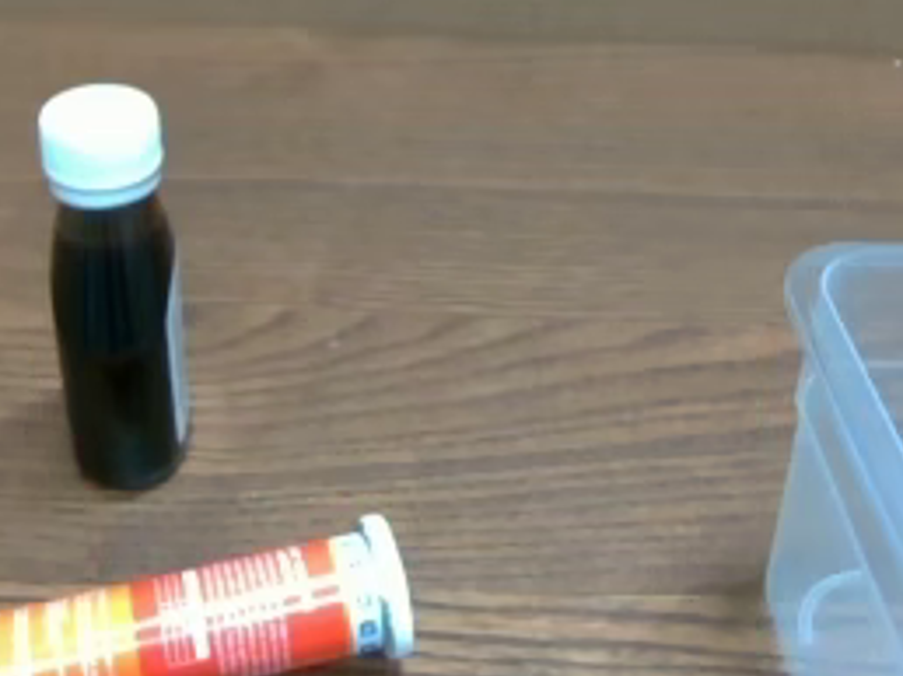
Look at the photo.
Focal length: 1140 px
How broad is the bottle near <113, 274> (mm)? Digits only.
31
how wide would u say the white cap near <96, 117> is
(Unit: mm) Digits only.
29
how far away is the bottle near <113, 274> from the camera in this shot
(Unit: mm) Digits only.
291
